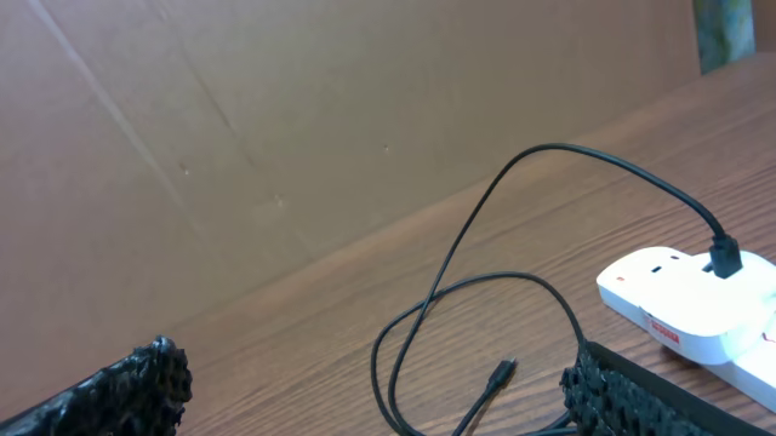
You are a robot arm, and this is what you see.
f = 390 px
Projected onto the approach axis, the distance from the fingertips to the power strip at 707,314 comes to eleven centimetres.
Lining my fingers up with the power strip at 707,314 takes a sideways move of eighteen centimetres right.
